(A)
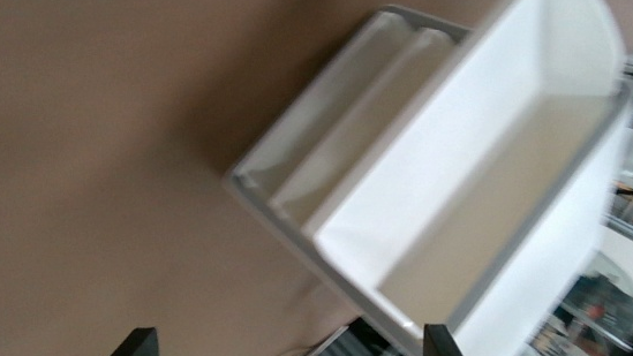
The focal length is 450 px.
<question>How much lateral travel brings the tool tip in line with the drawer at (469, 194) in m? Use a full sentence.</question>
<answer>Taken left-right from the claw, the drawer at (469, 194) is located 0.150m right.</answer>
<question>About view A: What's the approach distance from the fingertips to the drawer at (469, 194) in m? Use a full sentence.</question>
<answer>Along the gripper's pointing direction, the drawer at (469, 194) lies ahead of the fingertips by 0.260m.</answer>
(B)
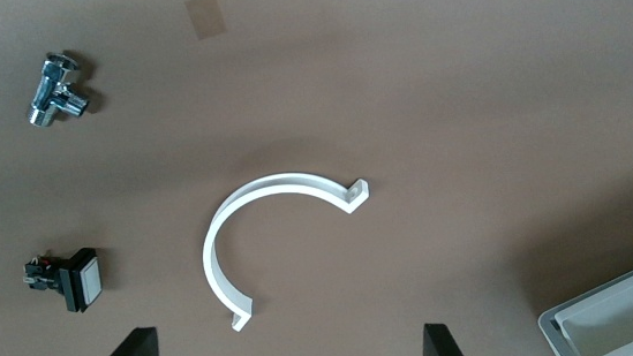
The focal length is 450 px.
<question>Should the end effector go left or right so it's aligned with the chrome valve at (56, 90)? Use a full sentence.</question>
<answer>Compared with the jaws, the chrome valve at (56, 90) is off to the left.</answer>
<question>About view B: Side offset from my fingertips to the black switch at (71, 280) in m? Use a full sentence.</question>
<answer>The off-center distance of the black switch at (71, 280) from the gripper centerline is 0.214m left.</answer>
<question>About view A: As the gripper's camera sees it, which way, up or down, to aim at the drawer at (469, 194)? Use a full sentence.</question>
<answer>In the wrist camera image, pointing straight at the drawer at (469, 194) requires the gripper to move up.</answer>
